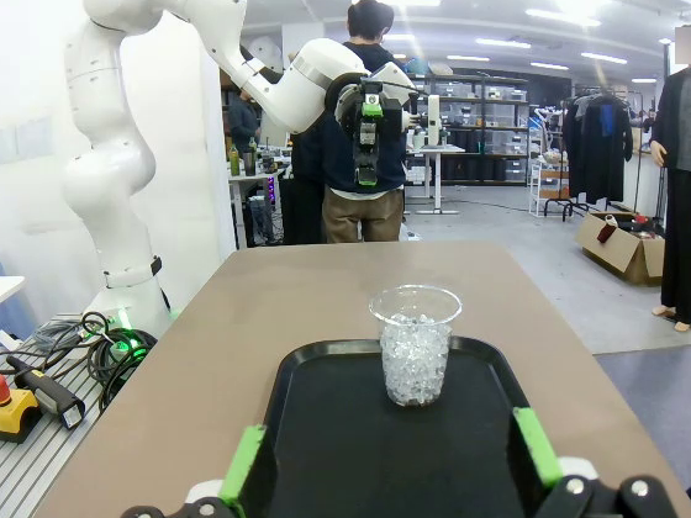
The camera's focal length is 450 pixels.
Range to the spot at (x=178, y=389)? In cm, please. 47.8 centimetres
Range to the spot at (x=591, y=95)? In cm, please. 343.8 centimetres
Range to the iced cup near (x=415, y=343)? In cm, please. 38.7 centimetres
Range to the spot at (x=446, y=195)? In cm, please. 554.0 centimetres
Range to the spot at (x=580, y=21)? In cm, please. 442.7 centimetres
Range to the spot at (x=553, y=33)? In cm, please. 510.8 centimetres
